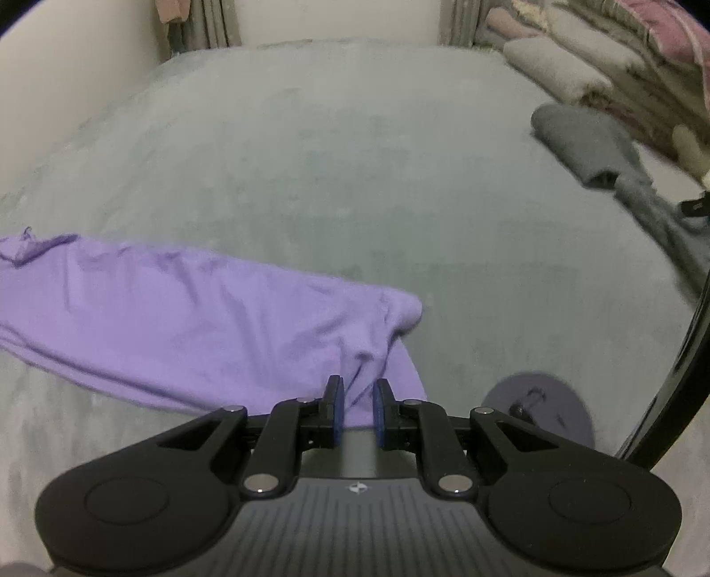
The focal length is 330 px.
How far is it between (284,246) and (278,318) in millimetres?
76

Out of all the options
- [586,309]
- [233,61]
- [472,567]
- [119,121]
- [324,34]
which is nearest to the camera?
[472,567]

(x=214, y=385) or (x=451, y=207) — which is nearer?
(x=214, y=385)

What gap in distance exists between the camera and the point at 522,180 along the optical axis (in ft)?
1.053

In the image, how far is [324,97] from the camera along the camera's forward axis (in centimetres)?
47.1

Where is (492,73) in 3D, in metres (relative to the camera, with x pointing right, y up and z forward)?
(0.373, 0.671, 0.707)

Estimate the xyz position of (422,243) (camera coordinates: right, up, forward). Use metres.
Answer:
(0.047, 0.051, 0.250)

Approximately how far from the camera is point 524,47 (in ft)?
2.350

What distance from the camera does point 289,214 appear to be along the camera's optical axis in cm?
26.9

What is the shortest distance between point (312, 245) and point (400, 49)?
1025mm

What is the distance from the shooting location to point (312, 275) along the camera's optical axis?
0.707 ft

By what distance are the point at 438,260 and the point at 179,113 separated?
578 millimetres

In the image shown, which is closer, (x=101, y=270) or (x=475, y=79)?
(x=101, y=270)

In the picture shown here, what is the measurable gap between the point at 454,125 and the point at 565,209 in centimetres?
21.0

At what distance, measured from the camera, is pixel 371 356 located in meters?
0.171

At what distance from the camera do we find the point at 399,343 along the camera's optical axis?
0.630ft

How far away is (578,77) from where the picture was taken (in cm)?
50.7

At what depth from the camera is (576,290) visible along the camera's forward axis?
22.6 centimetres

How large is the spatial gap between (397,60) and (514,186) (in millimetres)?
670

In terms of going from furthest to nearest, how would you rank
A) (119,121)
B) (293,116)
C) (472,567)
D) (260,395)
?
(119,121) > (293,116) > (260,395) > (472,567)

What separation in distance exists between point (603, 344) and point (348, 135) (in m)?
0.355

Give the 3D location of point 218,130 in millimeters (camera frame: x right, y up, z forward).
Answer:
(-208, 262, 401)

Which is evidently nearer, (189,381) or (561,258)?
(189,381)
